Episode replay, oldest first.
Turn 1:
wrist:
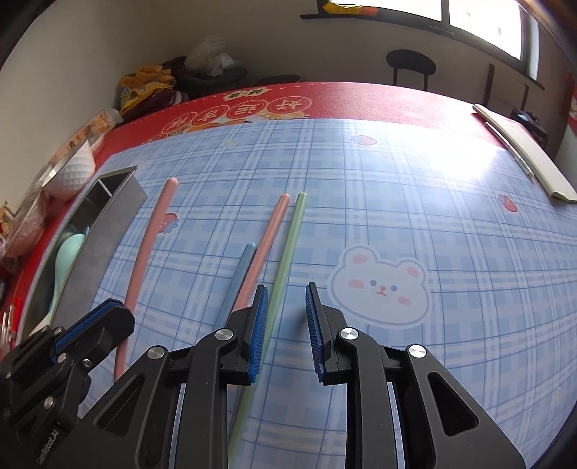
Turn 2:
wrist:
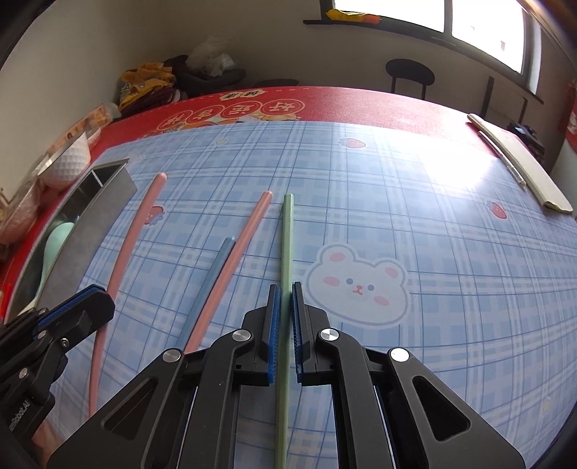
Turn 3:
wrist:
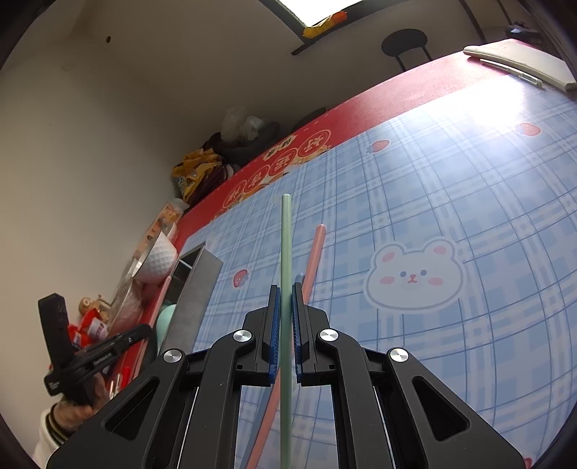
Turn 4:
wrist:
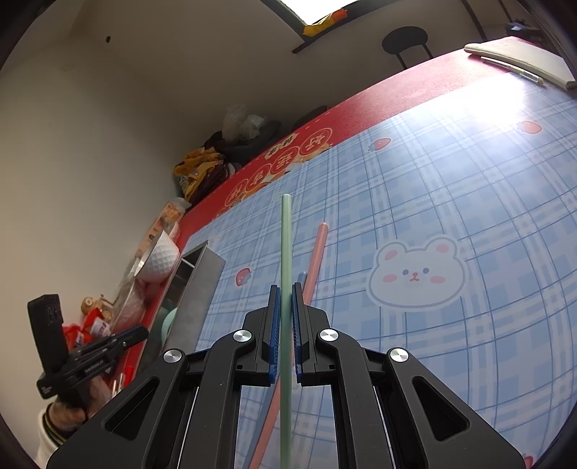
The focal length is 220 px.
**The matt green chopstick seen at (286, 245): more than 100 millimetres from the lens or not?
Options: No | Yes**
Yes

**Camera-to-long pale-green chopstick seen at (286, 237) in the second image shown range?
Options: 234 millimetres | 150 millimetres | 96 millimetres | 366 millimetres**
150 millimetres

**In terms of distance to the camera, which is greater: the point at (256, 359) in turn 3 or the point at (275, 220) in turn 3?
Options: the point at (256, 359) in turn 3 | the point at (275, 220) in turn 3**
the point at (275, 220) in turn 3

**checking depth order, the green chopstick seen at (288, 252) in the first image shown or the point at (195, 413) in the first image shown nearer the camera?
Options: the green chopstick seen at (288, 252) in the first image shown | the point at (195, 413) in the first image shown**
the point at (195, 413) in the first image shown

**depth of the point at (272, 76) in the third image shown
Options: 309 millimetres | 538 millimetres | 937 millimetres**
937 millimetres

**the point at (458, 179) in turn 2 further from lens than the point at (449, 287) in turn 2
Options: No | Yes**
Yes

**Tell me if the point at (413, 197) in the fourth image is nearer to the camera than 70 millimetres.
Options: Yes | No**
No

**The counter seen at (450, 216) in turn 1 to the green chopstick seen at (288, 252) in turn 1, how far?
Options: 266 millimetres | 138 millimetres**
138 millimetres

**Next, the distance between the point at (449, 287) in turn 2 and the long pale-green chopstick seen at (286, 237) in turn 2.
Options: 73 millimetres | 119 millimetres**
119 millimetres

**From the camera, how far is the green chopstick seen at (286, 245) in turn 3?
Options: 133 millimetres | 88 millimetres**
133 millimetres

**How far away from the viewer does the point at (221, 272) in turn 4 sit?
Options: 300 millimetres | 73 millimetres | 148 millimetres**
300 millimetres

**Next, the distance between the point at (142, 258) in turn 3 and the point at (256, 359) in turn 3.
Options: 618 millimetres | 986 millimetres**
618 millimetres

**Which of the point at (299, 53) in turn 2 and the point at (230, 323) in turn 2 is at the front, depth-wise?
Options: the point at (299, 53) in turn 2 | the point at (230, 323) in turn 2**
the point at (230, 323) in turn 2

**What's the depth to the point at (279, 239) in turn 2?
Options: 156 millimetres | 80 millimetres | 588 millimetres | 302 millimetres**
156 millimetres

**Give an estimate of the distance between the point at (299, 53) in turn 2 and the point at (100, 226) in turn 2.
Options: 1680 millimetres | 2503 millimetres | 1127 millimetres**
1127 millimetres

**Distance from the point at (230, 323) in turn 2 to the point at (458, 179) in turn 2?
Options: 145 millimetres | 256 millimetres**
256 millimetres

